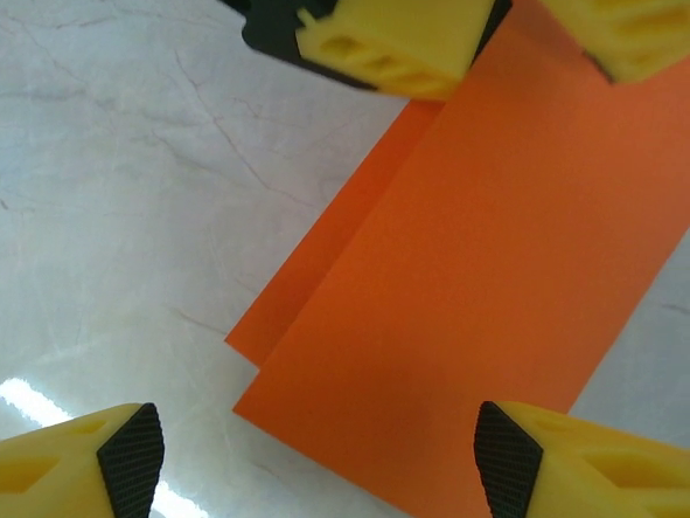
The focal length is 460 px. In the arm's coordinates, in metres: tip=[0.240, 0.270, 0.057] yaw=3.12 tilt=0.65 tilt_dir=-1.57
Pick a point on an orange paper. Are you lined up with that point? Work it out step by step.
Orange paper: pixel (426, 324)
Going straight down, the gripper lands at: (319, 409)
Error right in the image ≈ 0.028 m
Error up in the image ≈ 0.021 m
Image right, in the arm's axes = (cos(yaw), sin(yaw)) = (cos(3.12), sin(3.12)) = (-1.000, 0.022)
Image up, in the arm's axes = (-sin(yaw), cos(yaw)) = (-0.022, -1.000)
Move = error right · image right + error up · image up = 0.028 · (-1.000, 0.022) + 0.021 · (-0.022, -1.000) = (-0.028, -0.020) m
Goal = tip + move = (0.240, 0.270) + (-0.028, -0.020) = (0.212, 0.250) m
Distance to move = √((-0.028)² + (-0.020)²) = 0.034 m
Lined up (within 0.02 m)? 0.034 ≥ 0.02, so no
